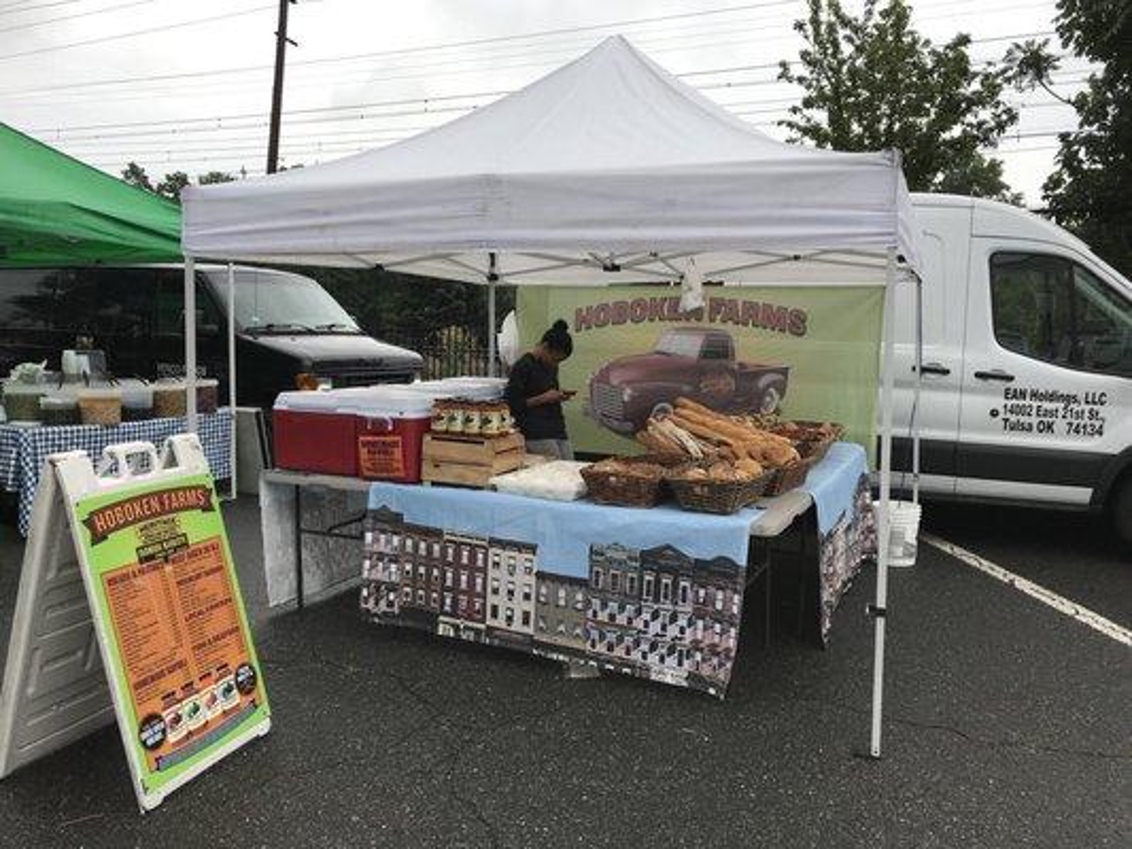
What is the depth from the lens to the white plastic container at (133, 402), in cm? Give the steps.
Opposite edges: (135, 379), (135, 420)
Actual size across the line of sight ≈ 30.6 cm
Apparent size = 420 - 379 = 41 px
Focal length ≈ 920 px
Distance from the camera = focal length * actual size / apparent size = 920 * 30.6 / 41 = 686.6 cm
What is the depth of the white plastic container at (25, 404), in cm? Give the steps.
Opposite edges: (0, 395), (43, 395)
Actual size across the line of sight ≈ 29.7 cm
Apparent size = 43 - 0 = 43 px
Distance from the camera = focal length * actual size / apparent size = 920 * 29.7 / 43 = 635.4 cm
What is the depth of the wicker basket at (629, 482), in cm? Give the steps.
Opposite edges: (581, 477), (667, 483)
Actual size across the line of sight ≈ 36.4 cm
Apparent size = sqrt((667 - 581)^2 + (483 - 477)^2) = 86 px
Distance from the camera = focal length * actual size / apparent size = 920 * 36.4 / 86 = 389.4 cm
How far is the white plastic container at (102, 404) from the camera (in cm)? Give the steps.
Opposite edges: (78, 406), (122, 406)
Actual size across the line of sight ≈ 30.5 cm
Apparent size = 122 - 78 = 44 px
Distance from the camera = focal length * actual size / apparent size = 920 * 30.5 / 44 = 637.7 cm
